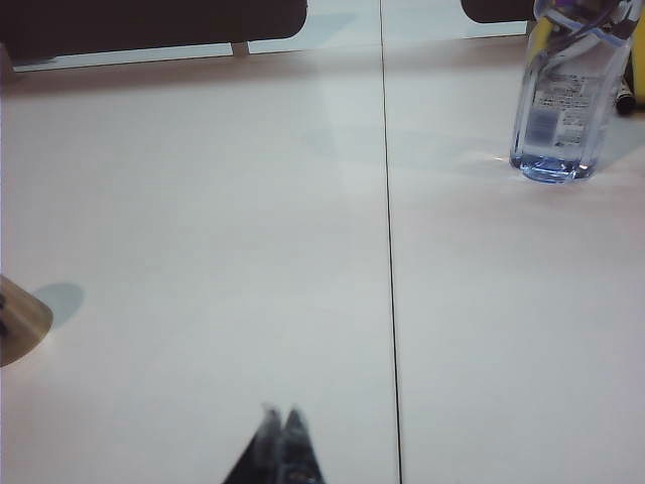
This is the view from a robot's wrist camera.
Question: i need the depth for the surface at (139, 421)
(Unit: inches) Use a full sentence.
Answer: In this image, the depth of the surface at (139, 421) is roughly 8.8 inches.

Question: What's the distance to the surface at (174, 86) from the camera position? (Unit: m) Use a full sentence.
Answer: The surface at (174, 86) sits 0.585 meters from the camera.

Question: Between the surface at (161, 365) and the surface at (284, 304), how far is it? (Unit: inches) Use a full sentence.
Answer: The surface at (161, 365) lies at a distance from the surface at (284, 304) of about 2.9 inches.

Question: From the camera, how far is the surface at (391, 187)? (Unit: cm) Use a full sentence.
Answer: The depth of the surface at (391, 187) is 36.1 centimeters.

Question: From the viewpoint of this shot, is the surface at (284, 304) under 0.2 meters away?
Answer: no

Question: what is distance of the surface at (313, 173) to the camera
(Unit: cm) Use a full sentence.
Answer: The surface at (313, 173) appears at a camera distance of 38.9 centimeters.

